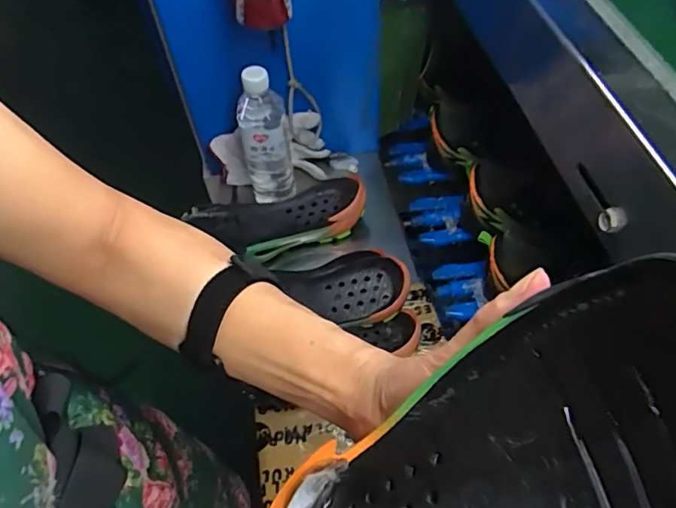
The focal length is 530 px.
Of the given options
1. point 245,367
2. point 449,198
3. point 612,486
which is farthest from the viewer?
point 449,198

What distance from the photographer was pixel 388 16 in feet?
2.62

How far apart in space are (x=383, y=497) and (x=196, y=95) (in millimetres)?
683

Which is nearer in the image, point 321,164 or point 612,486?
point 612,486

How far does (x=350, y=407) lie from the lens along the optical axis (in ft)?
0.90

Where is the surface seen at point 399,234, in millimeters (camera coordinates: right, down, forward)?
(96, -28, 829)

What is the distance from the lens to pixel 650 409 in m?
0.16

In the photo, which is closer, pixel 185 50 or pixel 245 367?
pixel 245 367

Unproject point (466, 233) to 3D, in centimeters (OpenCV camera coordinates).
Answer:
(19.9, -3.1, 81.6)

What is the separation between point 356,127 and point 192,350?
620 millimetres

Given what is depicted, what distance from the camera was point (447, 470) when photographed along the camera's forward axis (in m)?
0.21

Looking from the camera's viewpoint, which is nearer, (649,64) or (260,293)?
(260,293)

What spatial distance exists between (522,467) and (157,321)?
0.779 ft

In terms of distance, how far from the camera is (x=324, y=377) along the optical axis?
11.24 inches

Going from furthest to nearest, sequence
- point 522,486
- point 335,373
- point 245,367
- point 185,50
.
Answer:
1. point 185,50
2. point 245,367
3. point 335,373
4. point 522,486

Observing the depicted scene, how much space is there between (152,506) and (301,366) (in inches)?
5.89

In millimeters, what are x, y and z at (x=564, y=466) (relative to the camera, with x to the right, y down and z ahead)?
(80, 75, 177)

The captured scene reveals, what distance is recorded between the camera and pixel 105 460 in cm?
32.2

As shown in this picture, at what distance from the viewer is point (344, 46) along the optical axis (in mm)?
831

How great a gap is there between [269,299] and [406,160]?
65.4 centimetres

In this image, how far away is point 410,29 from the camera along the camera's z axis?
801mm

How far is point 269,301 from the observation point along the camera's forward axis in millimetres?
314

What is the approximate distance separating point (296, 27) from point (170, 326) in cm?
65.4
